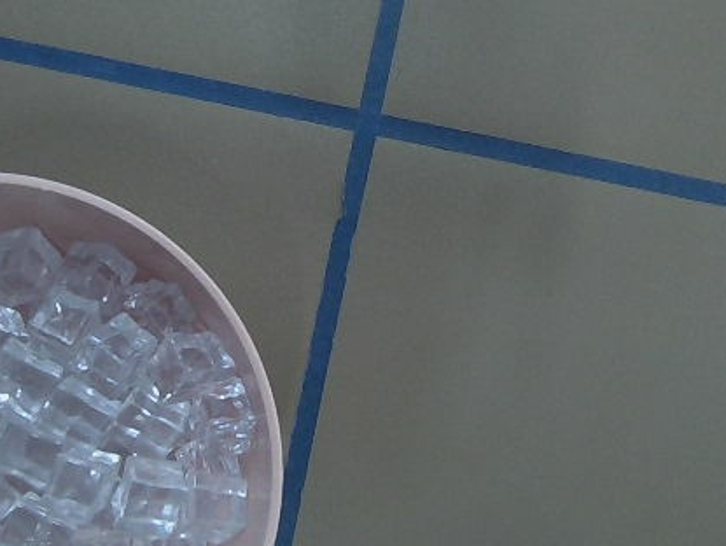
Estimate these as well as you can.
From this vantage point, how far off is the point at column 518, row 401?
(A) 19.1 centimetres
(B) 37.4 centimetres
B
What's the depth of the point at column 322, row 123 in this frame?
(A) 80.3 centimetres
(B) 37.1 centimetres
B
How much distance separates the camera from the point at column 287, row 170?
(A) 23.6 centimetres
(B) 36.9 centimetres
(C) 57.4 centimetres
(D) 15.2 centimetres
B
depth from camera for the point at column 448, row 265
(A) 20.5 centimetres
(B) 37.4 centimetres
B
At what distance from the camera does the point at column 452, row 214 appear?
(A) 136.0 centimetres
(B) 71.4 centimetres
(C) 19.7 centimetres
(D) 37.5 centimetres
D
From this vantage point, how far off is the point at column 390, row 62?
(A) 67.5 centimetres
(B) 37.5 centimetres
B
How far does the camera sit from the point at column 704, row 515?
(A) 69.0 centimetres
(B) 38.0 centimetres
B
